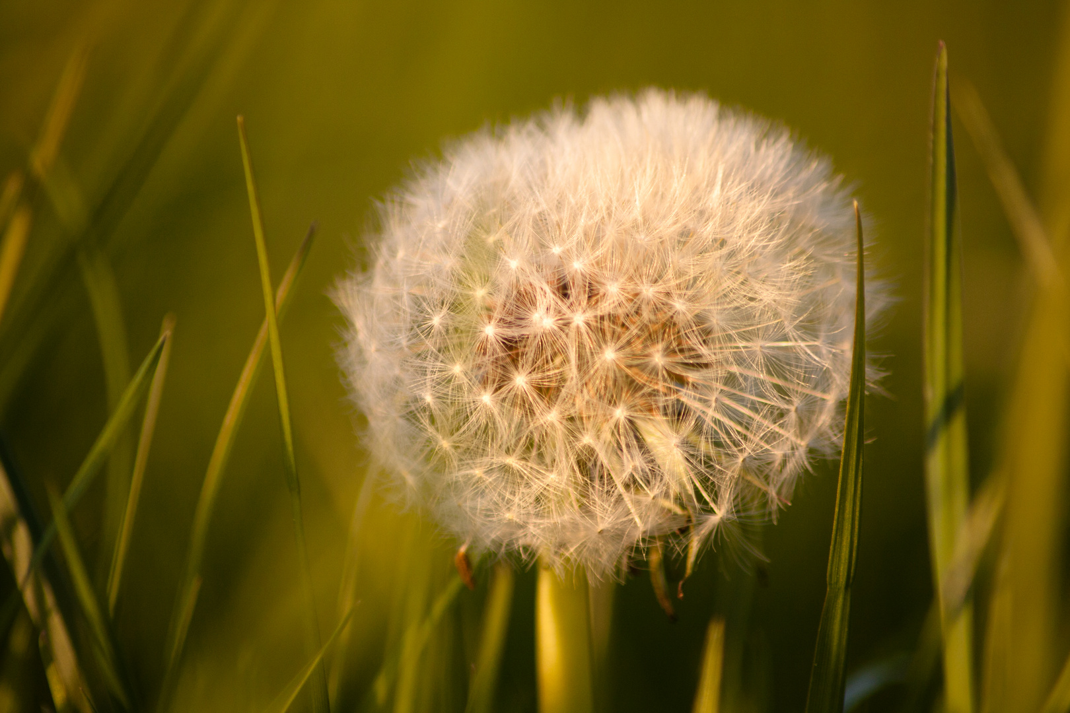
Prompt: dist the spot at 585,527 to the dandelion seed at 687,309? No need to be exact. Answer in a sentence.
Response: In the real scene, the spot at 585,527 and the dandelion seed at 687,309 are separated by 2 centimeters, point to point.

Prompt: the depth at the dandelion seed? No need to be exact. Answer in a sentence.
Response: The photo places the dandelion seed at a depth of 6 centimeters.

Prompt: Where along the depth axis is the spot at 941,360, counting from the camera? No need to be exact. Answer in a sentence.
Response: The camera sees the spot at 941,360 at a depth of 6 centimeters.

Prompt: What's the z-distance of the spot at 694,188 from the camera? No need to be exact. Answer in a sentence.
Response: From where the picture was taken, the spot at 694,188 is about 7 centimeters away.

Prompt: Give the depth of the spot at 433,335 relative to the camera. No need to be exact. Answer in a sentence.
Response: In this image, the depth of the spot at 433,335 is roughly 7 centimeters.

